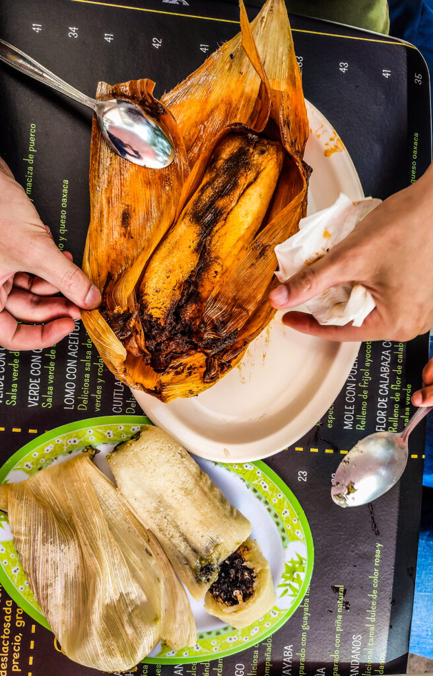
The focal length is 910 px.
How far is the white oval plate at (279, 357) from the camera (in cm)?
64.7
